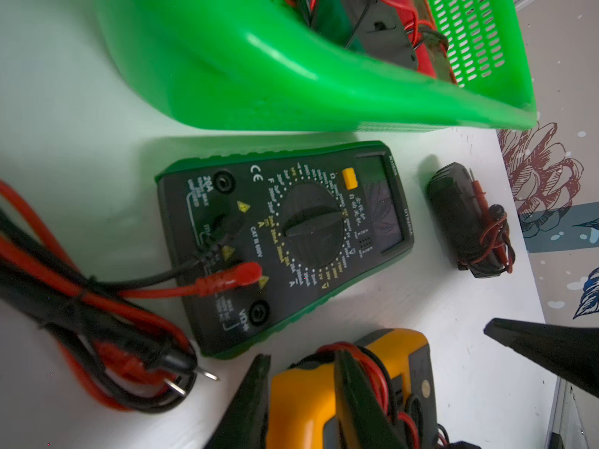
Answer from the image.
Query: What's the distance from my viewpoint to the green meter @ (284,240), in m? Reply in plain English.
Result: Looking through the camera, the green meter @ (284,240) is about 0.122 m away.
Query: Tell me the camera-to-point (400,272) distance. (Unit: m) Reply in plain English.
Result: The distance from the camera to point (400,272) is 0.226 m.
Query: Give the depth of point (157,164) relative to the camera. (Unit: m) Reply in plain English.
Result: Seen from the camera, point (157,164) lies at a depth of 0.117 m.
